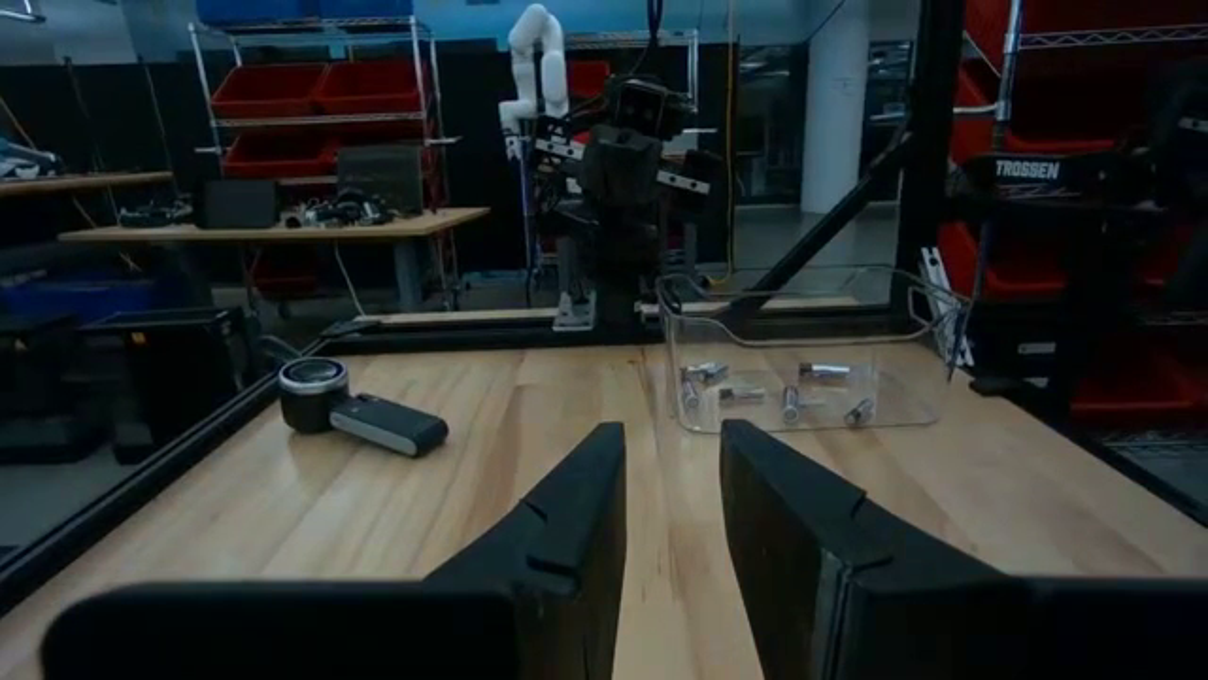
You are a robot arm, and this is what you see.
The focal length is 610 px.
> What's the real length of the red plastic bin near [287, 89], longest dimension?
53.9 cm
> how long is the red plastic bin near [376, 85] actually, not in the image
55.6 cm
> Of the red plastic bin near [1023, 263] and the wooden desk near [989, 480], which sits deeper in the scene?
The red plastic bin
